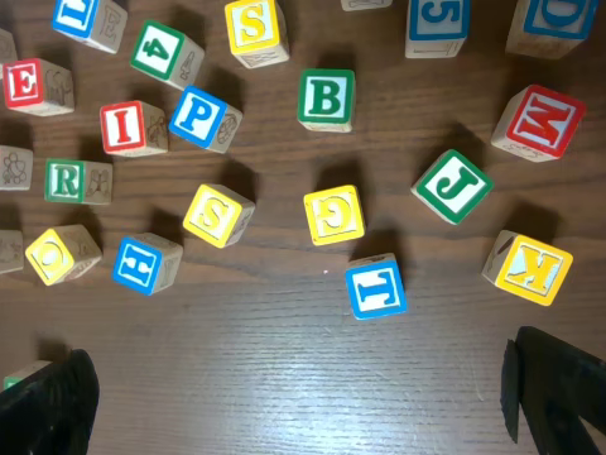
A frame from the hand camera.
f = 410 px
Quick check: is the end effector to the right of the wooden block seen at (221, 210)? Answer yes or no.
Yes.
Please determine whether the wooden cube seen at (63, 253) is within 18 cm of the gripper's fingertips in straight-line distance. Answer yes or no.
No.
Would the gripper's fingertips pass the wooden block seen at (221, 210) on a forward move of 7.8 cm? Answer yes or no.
No.
